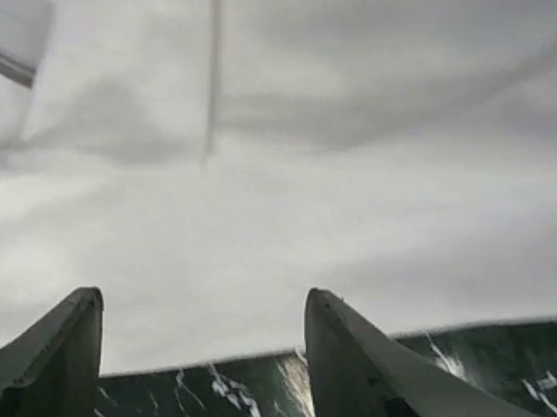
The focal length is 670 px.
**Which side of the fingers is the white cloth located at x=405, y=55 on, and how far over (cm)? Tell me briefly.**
Estimate: 5.6 cm right.

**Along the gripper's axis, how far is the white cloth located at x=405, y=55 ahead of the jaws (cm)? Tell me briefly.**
7.0 cm along the approach axis.

